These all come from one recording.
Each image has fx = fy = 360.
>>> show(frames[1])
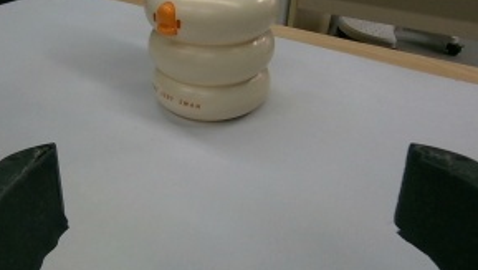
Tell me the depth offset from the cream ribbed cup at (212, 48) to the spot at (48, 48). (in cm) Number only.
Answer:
14
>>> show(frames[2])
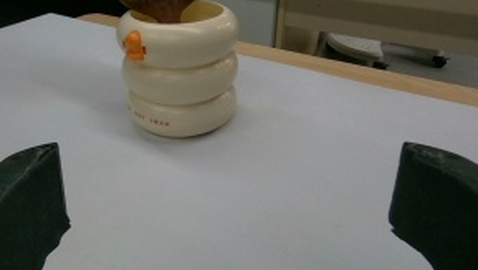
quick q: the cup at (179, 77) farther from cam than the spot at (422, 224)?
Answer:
Yes
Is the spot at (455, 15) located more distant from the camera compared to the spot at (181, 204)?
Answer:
Yes
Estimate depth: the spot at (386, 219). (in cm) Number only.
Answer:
25
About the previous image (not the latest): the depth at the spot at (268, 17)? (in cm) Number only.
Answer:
26
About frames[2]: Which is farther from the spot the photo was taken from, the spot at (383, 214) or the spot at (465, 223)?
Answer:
spot at (383, 214)
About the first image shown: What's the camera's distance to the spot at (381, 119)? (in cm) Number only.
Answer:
31
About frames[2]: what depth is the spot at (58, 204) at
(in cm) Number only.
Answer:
8
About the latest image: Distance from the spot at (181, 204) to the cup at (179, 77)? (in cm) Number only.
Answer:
10
